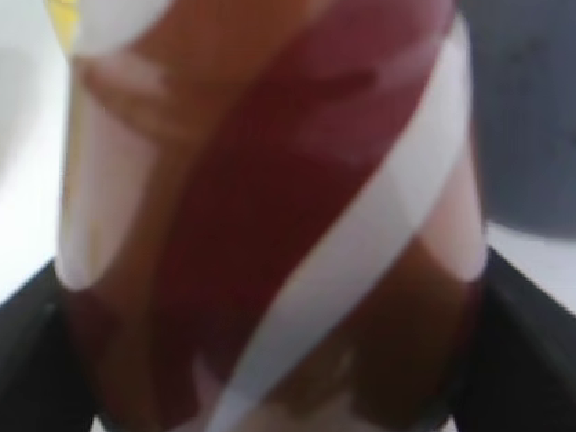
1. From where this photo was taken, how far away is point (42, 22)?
0.251 metres.
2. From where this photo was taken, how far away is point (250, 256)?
0.073 metres.
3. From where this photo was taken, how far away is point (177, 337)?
0.078 metres.
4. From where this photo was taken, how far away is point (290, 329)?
0.076 metres.
